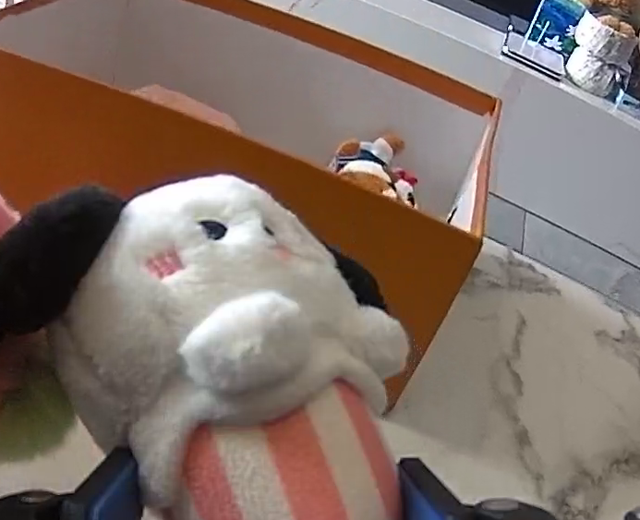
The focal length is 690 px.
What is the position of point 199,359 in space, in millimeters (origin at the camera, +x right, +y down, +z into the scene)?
(-21, 17, 116)

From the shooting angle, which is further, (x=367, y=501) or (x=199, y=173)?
(x=199, y=173)

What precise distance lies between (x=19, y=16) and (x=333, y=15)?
3.909 ft

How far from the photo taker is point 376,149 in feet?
1.59

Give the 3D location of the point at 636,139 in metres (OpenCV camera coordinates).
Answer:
(0.698, -0.272, 1.397)

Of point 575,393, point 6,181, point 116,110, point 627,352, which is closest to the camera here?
point 116,110

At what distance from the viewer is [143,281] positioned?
0.13 metres

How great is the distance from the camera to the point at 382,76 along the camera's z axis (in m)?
0.48

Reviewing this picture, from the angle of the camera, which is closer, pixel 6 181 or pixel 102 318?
pixel 102 318

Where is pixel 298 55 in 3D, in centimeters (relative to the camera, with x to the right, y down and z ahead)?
(-1.4, -14.8, 48.8)

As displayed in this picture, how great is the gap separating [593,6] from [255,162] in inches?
55.20

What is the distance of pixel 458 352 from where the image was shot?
1.390ft

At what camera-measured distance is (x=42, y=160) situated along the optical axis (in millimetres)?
336

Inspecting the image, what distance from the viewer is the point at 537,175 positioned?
1.52m

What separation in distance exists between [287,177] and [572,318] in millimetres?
293

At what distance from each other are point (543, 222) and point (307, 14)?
0.71 m

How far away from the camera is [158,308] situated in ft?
0.40

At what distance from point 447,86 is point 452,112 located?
1.9 centimetres

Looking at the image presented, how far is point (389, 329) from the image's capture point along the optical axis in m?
0.14

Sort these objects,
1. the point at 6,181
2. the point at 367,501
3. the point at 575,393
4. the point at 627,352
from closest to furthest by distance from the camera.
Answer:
the point at 367,501 < the point at 6,181 < the point at 575,393 < the point at 627,352

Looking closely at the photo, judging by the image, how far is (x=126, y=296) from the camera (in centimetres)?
12.5

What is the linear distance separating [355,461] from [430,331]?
20.9 cm

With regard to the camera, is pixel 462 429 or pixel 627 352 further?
pixel 627 352
